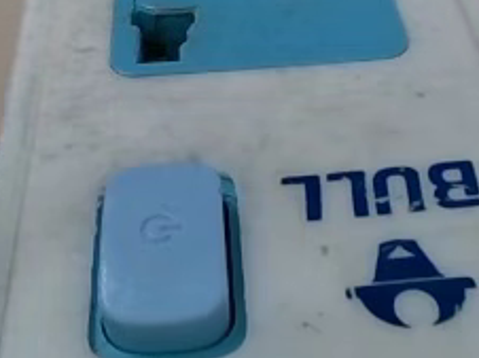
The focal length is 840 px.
Prompt: Shifting the power strip which way, left or right in the camera view, would widen the horizontal gap between it and the switch?
Response: right

Prompt: With the camera turned upside down around its lens axis, which side of the switch would the power strip be on, left or right?
Response: left

